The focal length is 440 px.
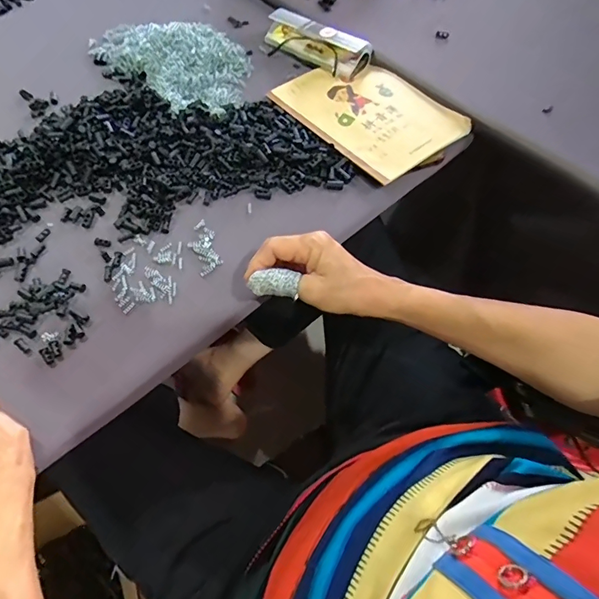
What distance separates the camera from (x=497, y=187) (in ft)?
2.060

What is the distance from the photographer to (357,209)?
0.481 meters

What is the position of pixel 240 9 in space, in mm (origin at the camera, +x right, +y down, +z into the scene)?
(-93, -458, 664)

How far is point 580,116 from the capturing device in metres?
1.008

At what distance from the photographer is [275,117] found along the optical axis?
1.739ft

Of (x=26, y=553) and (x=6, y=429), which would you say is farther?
(x=6, y=429)

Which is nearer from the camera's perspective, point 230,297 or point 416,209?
point 230,297

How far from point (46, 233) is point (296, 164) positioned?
28.5cm

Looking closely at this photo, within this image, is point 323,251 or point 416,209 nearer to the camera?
point 323,251

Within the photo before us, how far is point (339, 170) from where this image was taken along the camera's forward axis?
48.9cm

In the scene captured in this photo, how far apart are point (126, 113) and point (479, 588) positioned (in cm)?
56.5

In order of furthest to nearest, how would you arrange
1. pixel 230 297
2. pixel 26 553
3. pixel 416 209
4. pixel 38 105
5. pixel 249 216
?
pixel 416 209 → pixel 38 105 → pixel 249 216 → pixel 230 297 → pixel 26 553

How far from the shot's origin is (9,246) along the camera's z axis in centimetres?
44.9

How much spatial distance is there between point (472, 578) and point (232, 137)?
18.29 inches

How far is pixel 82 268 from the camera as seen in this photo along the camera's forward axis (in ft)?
1.413

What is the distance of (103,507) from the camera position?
1.422 feet

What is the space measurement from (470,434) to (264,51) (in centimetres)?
55.5

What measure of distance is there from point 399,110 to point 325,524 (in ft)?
1.488

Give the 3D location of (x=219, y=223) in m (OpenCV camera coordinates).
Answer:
(-0.085, -0.081, 0.457)

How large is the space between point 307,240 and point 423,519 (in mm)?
221

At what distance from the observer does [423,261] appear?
2.565ft

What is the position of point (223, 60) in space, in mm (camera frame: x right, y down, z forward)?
(-106, -330, 582)

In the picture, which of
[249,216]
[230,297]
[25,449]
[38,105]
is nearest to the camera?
[25,449]
